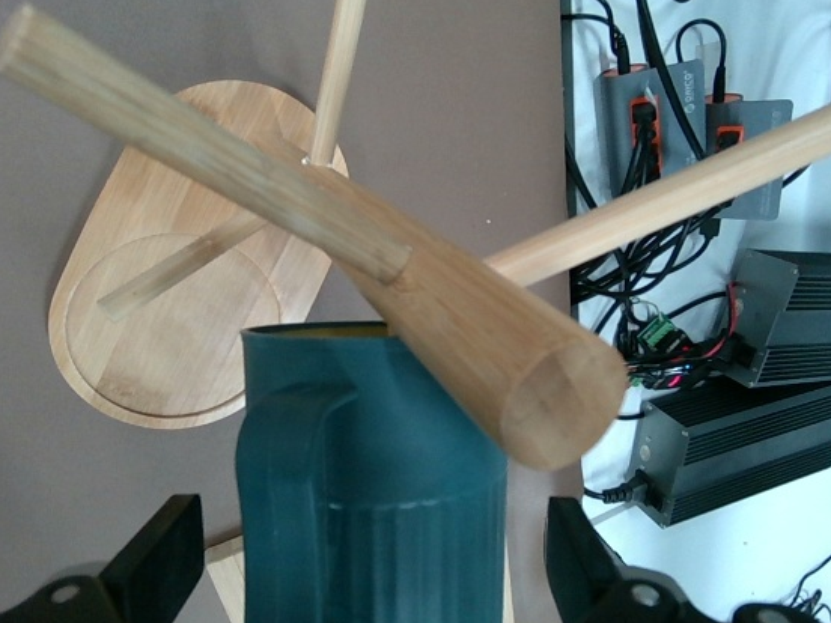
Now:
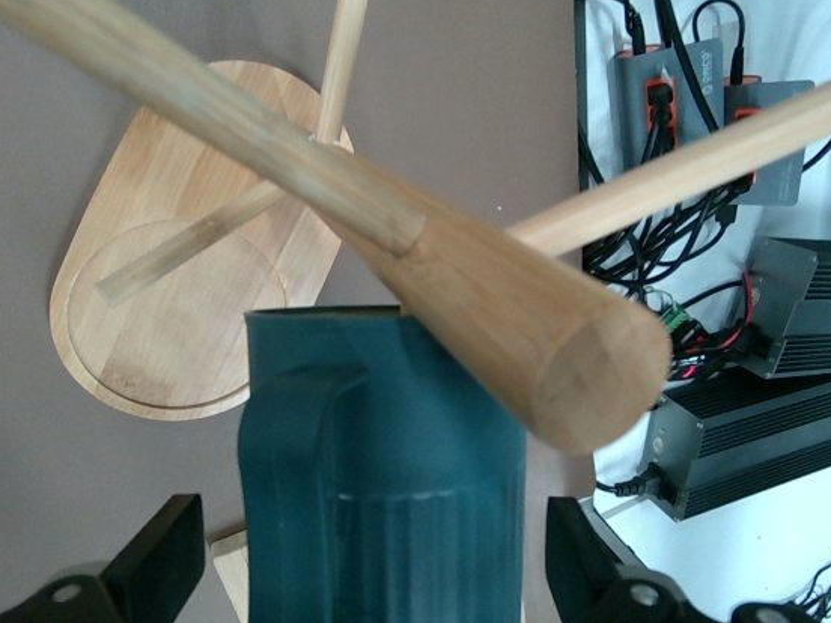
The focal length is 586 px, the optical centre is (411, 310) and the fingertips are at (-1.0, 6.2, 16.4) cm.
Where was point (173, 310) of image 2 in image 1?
[169, 322]
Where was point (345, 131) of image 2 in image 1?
[339, 150]
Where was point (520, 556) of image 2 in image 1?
[501, 562]
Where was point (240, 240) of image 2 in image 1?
[235, 253]
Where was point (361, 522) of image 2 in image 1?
[350, 530]
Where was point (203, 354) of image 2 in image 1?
[199, 364]
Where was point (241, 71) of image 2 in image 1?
[237, 90]
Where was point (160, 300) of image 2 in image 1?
[156, 312]
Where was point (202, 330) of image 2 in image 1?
[197, 340]
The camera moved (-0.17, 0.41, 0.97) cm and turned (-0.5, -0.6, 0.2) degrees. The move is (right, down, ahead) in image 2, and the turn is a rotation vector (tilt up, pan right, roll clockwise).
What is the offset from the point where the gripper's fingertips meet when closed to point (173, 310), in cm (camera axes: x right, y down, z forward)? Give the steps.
Same point in image 1: (169, 322)
Lens distortion: small
Without the rotation = (169, 322) rotated by (0.5, 0.6, -0.2) degrees = (176, 318)
Shift in y = 318 - 310 = 8 px, too small to triangulate
Estimated depth ≈ 33.7 cm
Right of the camera = (x - centre x) · depth / focal length = (173 - 411) · 33.7 / 586 = -13.7 cm
Down from the camera = (y - centre y) · depth / focal length = (310 - 310) · 33.7 / 586 = 0.0 cm
Offset = (right, down, depth) - fingertips = (-13.7, 0.0, 33.7) - (-1.0, 6.2, 16.4) = (-12.7, -6.2, 17.3) cm
Is that point where the fingertips would close? no
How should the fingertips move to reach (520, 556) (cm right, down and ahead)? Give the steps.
Same point in image 1: (501, 562)
Lens distortion: small
Without the rotation = (501, 562) rotated by (0.5, 0.6, -0.2) degrees = (508, 556)
Shift in x = 508 - 520 = -12 px
Pixels from centre = 508 - 411 = 97 px
Depth = (focal length · move right - pixels from centre · move ahead) / shift = (586 · (-0.17) - 97 · 0.97) / (-12) = (-99.62 - 94.09) / (-12) = -193.71 / (-12) = 16.1 cm
Right of the camera = (x - centre x) · depth / focal length = (520 - 411) · 16.1 / 586 = 3.0 cm
Down from the camera = (y - centre y) · depth / focal length = (556 - 310) · 16.1 / 586 = 6.8 cm
Offset = (right, down, depth) - fingertips = (3.0, 6.8, 16.1) - (-1.0, 6.2, 16.4) = (4.0, 0.6, -0.3) cm
Is that point where the fingertips would close? maybe
